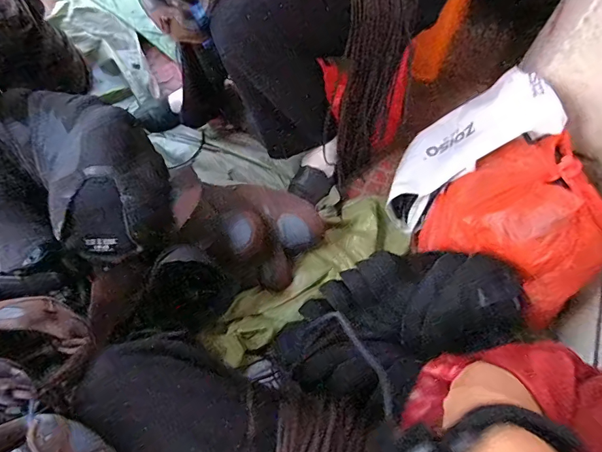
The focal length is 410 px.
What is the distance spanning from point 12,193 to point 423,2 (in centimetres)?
74.4

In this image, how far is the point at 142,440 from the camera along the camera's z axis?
370 millimetres

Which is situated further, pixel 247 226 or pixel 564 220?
pixel 247 226

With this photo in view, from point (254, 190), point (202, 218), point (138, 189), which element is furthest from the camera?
point (254, 190)

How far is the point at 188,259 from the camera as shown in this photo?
0.671 meters

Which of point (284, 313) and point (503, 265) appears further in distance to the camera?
point (284, 313)

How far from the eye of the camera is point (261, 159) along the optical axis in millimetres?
986

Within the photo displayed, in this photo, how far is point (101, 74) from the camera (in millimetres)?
1088

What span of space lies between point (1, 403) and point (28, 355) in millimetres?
48

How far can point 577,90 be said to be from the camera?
798mm

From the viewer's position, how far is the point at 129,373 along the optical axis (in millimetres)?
404

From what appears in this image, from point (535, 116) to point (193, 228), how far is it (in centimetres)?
60.6

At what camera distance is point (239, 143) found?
1.006 metres

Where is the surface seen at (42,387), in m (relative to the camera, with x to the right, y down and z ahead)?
(-0.240, 0.150, 0.361)

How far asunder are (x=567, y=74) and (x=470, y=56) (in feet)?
1.255

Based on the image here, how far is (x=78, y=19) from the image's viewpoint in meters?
1.123

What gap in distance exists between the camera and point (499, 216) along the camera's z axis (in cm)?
70.4

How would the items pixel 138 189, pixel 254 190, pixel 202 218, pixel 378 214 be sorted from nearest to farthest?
pixel 138 189 → pixel 202 218 → pixel 254 190 → pixel 378 214

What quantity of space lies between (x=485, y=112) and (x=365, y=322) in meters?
0.477

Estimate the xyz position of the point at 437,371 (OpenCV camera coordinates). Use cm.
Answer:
(12.5, 13.5, 37.5)

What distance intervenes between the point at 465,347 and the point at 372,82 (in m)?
0.504

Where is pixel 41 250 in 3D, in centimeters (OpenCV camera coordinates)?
(-36.2, 3.6, 55.3)
